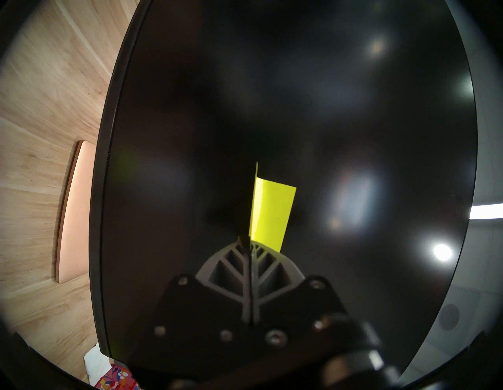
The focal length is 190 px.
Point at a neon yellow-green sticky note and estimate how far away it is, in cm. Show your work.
Position in the image: (273, 198)
Edge pixels: (252, 207), (289, 216)
Size in the image = sqrt((289 - 252)**2 + (216 - 207)**2) = 38 px
True size ~ 3.0 cm
Depth = focal length * true size / size in the image = 190 * 3.0 / 38 = 15.0 cm
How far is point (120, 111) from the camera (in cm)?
14.3
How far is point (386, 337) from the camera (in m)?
0.152
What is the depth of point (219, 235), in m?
0.150
